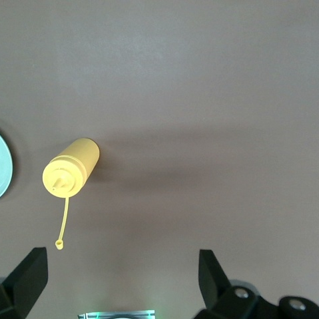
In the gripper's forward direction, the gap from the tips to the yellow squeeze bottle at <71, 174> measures 0.222 m.
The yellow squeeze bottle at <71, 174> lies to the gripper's left.
